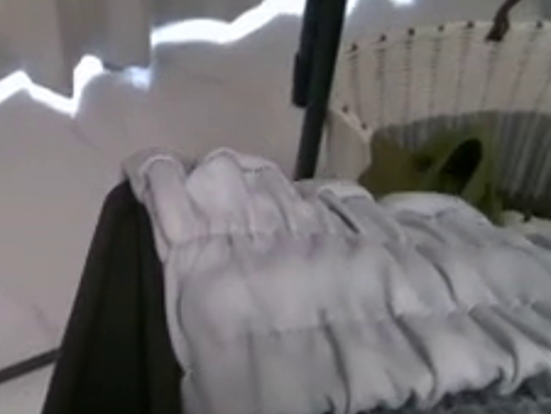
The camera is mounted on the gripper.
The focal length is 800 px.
pixel (62,148) depth: 1.43 m
direct distance pixel (295,25)–pixel (62,148): 0.57 m
distance camera to pixel (464,57): 1.04 m
